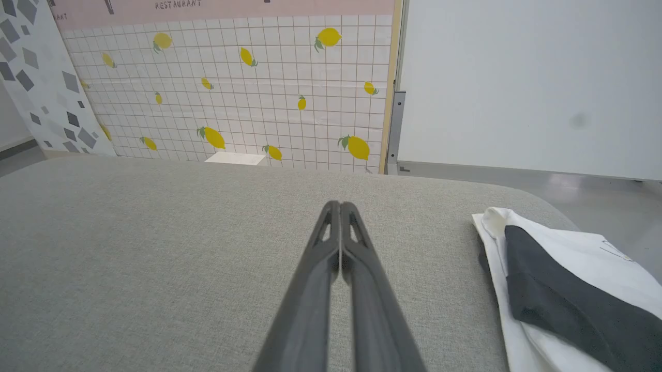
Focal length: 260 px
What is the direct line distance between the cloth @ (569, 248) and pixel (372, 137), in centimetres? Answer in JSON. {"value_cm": 63.4}
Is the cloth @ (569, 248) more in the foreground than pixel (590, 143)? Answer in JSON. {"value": true}
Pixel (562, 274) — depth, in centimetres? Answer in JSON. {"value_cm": 22.9}
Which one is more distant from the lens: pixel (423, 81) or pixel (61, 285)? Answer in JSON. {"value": "pixel (423, 81)"}
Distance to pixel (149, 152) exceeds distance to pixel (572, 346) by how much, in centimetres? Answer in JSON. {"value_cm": 89.2}
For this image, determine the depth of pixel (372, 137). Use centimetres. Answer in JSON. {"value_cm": 86.0}
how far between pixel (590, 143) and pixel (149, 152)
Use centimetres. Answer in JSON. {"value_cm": 172.8}
